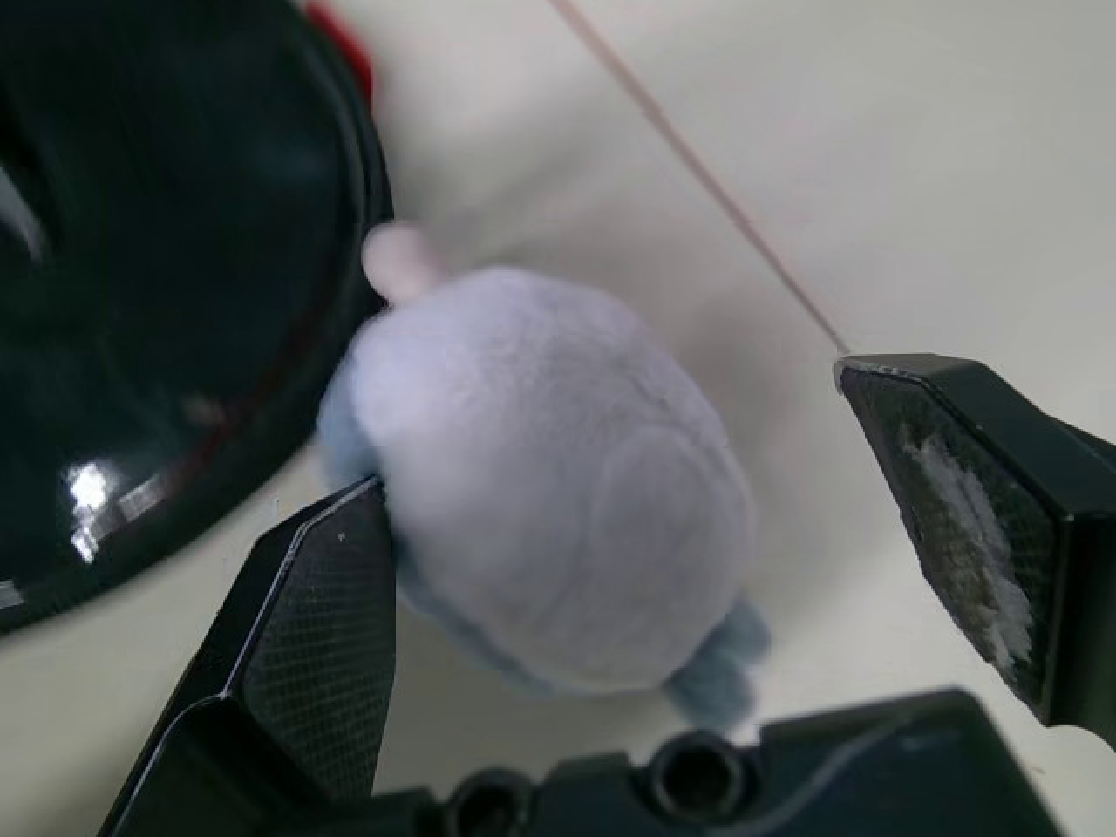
How wide is the small grey-blue plush toy @ (571, 513) where the fingers would close on it?
Answer:
2.9 inches
what depth is the small grey-blue plush toy @ (571, 513) at
Answer:
3.7 inches
